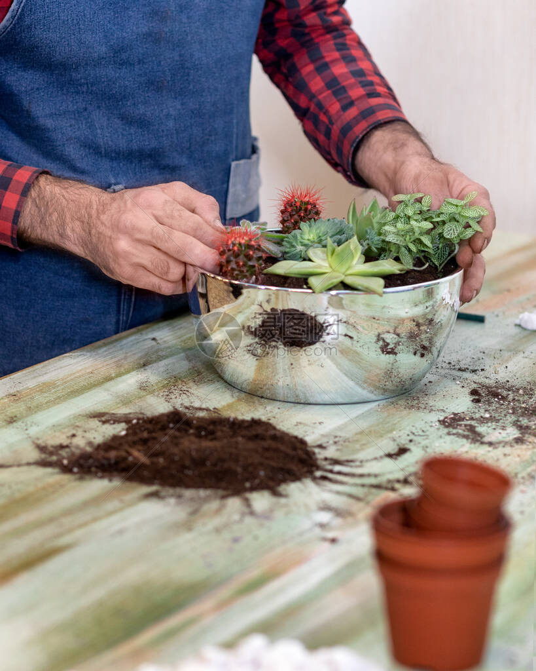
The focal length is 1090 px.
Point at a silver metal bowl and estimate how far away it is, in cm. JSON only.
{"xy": [341, 348], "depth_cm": 101.6}
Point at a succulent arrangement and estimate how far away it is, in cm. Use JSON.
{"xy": [349, 241], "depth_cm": 101.6}
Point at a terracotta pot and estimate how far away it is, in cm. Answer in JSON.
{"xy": [435, 541], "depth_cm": 71.2}
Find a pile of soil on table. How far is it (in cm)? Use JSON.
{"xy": [197, 455], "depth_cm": 95.6}
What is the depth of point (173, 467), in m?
0.95
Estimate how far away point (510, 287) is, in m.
1.42
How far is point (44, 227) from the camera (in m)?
1.21
